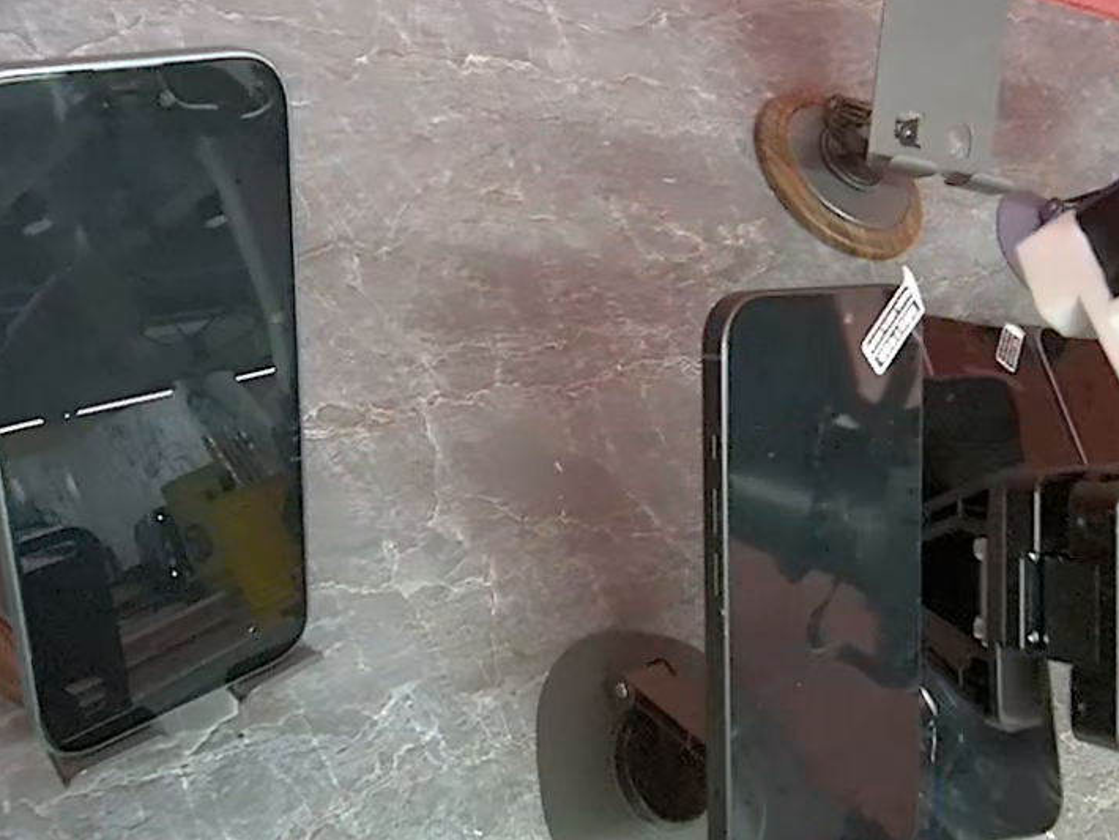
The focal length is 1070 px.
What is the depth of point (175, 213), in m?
0.222
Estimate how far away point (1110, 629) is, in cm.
27.9
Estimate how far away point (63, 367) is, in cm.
21.6
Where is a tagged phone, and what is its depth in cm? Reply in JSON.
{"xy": [118, 167], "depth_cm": 21.1}
